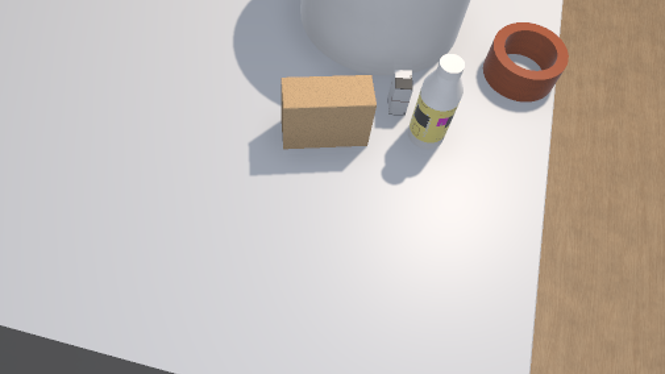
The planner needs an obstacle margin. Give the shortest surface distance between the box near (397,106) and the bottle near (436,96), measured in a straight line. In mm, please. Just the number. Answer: 14
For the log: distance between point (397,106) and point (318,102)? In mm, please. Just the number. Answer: 141
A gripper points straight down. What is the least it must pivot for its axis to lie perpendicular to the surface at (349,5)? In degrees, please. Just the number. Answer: 90
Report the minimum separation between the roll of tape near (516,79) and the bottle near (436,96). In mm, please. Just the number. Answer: 111
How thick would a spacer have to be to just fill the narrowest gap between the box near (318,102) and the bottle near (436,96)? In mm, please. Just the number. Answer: 58
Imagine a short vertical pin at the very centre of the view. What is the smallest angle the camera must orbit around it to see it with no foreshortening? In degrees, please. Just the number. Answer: 59
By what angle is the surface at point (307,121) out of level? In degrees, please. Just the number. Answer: 90
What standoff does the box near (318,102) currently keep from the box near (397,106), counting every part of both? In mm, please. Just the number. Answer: 36
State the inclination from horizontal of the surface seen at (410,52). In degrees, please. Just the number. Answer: 90
